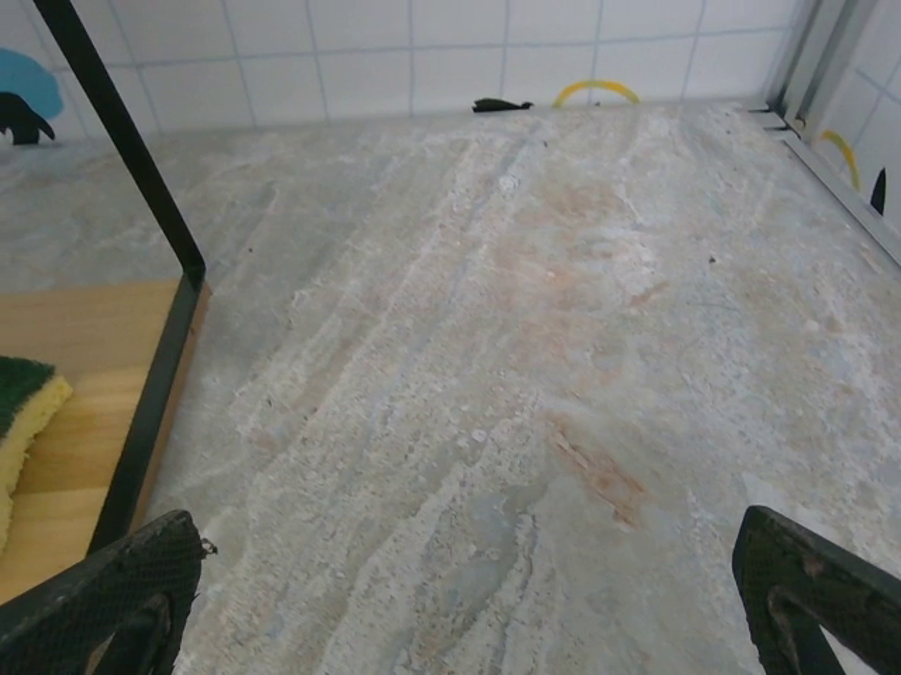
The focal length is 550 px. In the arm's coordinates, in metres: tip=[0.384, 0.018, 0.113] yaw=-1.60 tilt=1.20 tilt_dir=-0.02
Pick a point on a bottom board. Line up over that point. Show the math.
Bottom board: at (85, 352)
Going straight down, the gripper lands: below the picture
Gap right in the picture ≈ -0.180 m
Gap up in the picture ≈ 0.129 m
Picture right, in the arm's axes = (cos(yaw), sin(yaw)) = (cos(-1.60), sin(-1.60)) = (-0.029, -1.000)
Picture up, in the arm's axes = (-sin(yaw), cos(yaw)) = (1.000, -0.029)
Move = gap right * picture right + gap up * picture up = -0.180 * (-0.029, -1.000) + 0.129 * (1.000, -0.029) = (0.134, 0.176) m
New position = tip + move = (0.384, 0.018) + (0.134, 0.176) = (0.518, 0.194) m
Distance to move = sqrt(0.134^2 + 0.176^2) = 0.221 m
Lined up before the move (within 0.02 m)? 0.221 >= 0.02, so no
